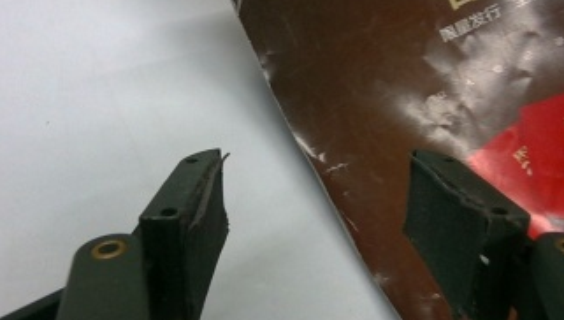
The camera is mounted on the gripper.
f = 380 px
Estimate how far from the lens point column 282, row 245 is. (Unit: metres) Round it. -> 0.15 metres.
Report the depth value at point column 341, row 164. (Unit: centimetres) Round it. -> 17 centimetres.
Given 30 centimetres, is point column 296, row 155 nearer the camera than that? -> Yep.
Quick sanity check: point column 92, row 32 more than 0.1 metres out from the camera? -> Yep.
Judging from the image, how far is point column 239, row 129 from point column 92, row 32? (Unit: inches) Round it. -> 4 inches.
